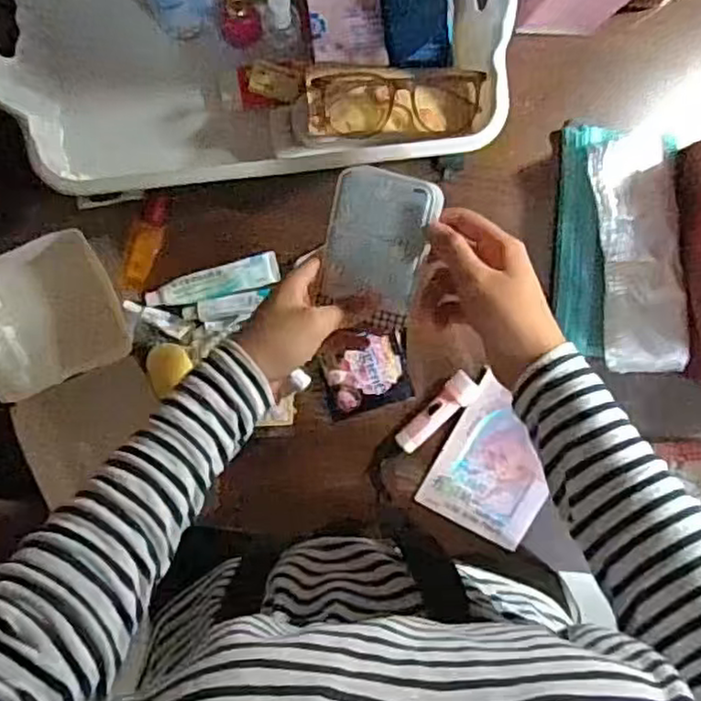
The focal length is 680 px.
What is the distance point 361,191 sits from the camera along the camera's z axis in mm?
452

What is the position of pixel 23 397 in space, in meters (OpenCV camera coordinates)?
(-0.289, 0.038, 0.602)

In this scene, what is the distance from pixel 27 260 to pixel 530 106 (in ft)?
1.57

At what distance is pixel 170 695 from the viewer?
245 mm

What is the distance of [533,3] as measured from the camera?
1.820ft

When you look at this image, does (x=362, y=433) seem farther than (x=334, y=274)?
Yes

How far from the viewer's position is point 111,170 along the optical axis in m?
0.57

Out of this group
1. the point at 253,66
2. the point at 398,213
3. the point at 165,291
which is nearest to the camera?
the point at 398,213

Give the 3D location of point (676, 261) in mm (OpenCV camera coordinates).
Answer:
(289, -81, 593)

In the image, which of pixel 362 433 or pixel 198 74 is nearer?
pixel 198 74

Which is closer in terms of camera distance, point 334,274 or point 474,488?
point 334,274

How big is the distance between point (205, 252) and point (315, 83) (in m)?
0.19

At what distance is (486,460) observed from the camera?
2.151 feet

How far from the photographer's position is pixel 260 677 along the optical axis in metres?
0.24

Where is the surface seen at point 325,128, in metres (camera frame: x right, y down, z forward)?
(-0.020, -0.179, 0.528)

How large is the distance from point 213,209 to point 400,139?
18.7 centimetres

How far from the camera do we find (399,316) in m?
0.46

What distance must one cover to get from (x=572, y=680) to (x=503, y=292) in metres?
0.22

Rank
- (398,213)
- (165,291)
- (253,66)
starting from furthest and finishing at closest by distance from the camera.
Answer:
(165,291) → (253,66) → (398,213)

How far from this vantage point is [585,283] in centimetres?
62.2

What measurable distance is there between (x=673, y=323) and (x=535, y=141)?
0.679 feet

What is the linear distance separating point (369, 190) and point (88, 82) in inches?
11.10

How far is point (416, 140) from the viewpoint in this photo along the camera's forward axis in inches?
21.23
